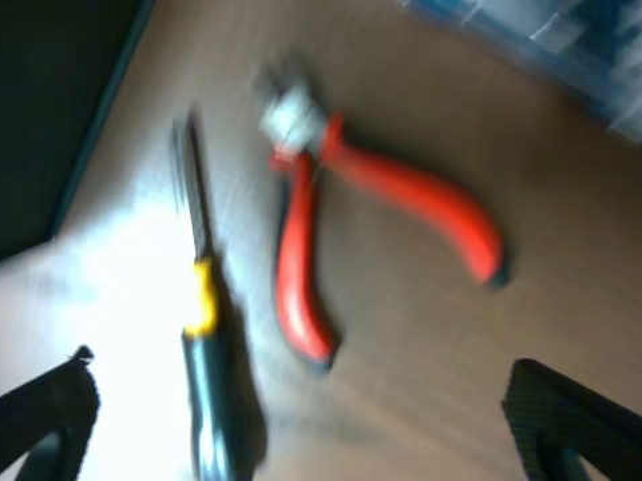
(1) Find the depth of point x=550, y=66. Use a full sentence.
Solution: The range from the camera to point x=550, y=66 is 14 centimetres.
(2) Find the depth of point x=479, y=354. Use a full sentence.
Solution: The range from the camera to point x=479, y=354 is 17 centimetres.
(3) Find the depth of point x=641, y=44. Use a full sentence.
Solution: The range from the camera to point x=641, y=44 is 14 centimetres.
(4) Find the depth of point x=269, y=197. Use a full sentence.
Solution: The range from the camera to point x=269, y=197 is 15 centimetres.
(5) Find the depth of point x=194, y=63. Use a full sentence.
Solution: The range from the camera to point x=194, y=63 is 14 centimetres.
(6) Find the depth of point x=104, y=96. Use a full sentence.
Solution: The range from the camera to point x=104, y=96 is 14 centimetres.
